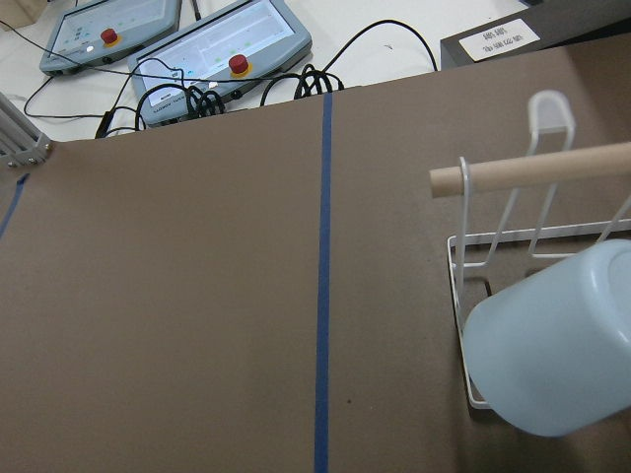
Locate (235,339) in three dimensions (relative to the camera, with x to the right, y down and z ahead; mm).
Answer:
(-69, 88, 385)

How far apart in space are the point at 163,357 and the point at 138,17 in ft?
2.562

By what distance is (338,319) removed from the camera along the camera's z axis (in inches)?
14.58

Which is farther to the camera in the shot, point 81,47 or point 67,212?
point 81,47

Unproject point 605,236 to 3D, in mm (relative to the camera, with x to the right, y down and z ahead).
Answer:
(214, 1, 337)

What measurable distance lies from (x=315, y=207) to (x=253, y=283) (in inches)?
3.70

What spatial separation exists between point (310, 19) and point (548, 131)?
0.667 m

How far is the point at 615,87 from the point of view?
16.66 inches

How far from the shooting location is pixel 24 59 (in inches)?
39.79

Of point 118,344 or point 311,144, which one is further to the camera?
point 311,144

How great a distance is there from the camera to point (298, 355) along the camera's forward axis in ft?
1.190

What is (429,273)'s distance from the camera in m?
0.372

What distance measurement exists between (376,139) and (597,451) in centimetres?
31.8

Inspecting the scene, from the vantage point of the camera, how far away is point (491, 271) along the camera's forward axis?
0.355 meters

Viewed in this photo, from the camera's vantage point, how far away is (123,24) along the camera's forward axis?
911 mm

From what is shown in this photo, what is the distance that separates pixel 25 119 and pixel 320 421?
50.7 centimetres

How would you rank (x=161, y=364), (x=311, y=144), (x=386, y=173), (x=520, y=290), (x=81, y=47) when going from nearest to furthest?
(x=520, y=290) → (x=161, y=364) → (x=386, y=173) → (x=311, y=144) → (x=81, y=47)

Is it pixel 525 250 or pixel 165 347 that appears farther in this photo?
pixel 165 347

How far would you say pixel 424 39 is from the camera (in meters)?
0.690

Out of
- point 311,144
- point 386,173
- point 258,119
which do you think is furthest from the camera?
point 258,119

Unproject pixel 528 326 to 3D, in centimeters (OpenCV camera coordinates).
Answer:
(9.0, 3.9, 19.3)

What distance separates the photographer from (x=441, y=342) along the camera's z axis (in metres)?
0.340

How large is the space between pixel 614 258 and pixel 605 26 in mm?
469
